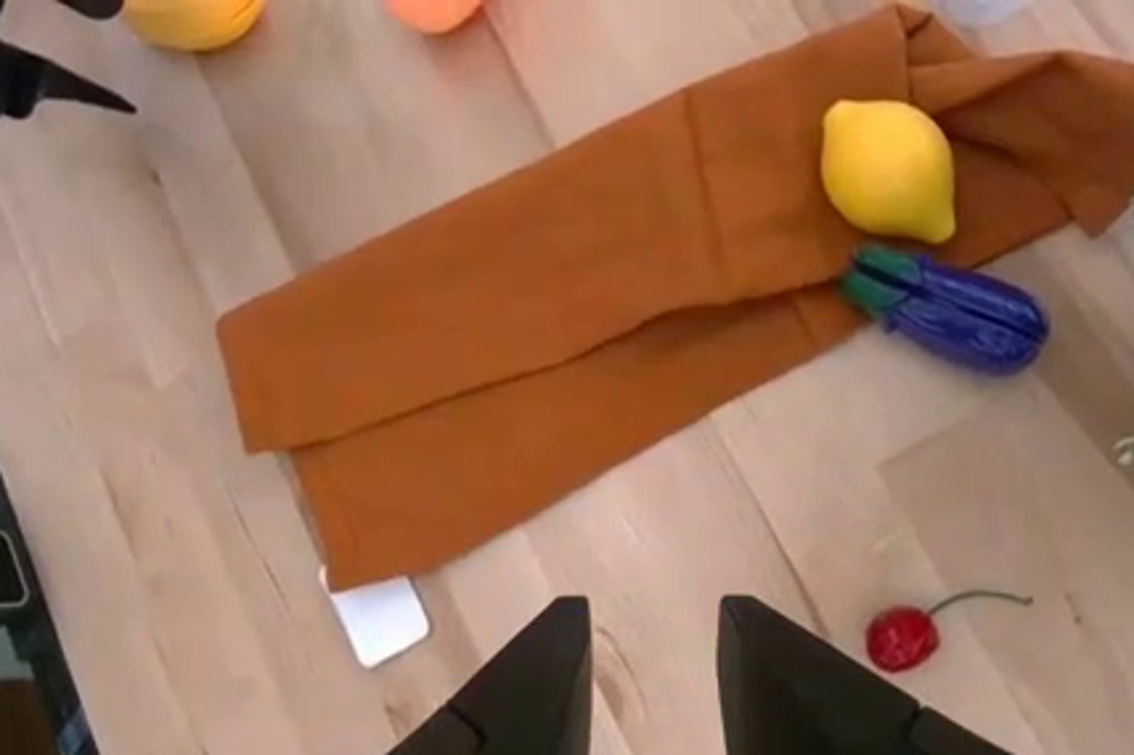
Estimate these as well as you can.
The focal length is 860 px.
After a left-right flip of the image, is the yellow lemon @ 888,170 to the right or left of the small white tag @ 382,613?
Left.

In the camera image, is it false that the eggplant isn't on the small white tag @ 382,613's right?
Yes.

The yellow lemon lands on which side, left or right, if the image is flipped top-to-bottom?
Right.

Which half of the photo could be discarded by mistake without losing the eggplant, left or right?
Left.

